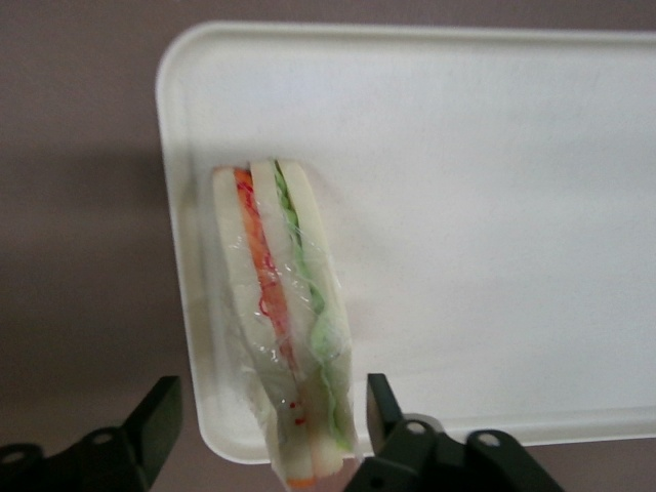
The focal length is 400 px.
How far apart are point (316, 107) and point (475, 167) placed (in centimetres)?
9.9

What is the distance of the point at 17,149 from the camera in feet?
0.679

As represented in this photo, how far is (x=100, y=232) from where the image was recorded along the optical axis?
0.224 meters

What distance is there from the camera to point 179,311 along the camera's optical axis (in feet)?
0.801

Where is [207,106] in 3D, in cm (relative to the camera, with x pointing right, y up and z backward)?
(-6.5, 7.6, -20.9)

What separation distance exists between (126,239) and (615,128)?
0.960ft

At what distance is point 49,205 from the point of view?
217 millimetres

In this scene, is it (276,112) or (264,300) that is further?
(276,112)

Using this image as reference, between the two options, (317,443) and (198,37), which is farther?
(198,37)

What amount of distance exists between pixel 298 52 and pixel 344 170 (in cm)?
6.6

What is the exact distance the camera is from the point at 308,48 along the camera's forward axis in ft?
0.674

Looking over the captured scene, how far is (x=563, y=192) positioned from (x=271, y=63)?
18.8 centimetres

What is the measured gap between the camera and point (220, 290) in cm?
23.8

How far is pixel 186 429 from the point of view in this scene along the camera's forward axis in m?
0.272

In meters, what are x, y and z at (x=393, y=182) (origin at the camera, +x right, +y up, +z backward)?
(0.036, 0.040, -0.232)

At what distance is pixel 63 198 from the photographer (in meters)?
0.217

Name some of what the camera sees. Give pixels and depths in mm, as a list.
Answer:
- tray (493, 185): 237 mm
- sandwich (282, 327): 160 mm

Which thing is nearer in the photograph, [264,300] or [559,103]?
[264,300]
